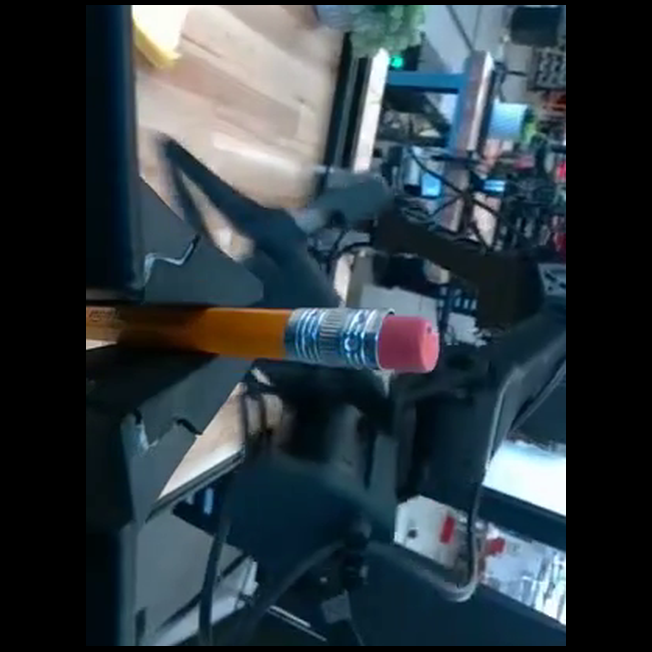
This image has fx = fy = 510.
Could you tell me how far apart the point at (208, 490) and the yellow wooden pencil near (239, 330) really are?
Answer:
approx. 35.2 in
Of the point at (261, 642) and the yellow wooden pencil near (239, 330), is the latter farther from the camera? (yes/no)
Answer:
no
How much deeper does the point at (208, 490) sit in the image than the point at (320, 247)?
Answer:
approx. 5.4 in
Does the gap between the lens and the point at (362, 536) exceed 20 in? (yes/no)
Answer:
no
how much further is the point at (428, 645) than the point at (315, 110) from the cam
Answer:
approx. 74.1 in
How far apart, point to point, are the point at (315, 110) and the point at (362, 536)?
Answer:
approx. 23.3 in
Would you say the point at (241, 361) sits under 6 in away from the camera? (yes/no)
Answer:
yes
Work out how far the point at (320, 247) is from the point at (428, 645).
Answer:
approx. 99.0 in
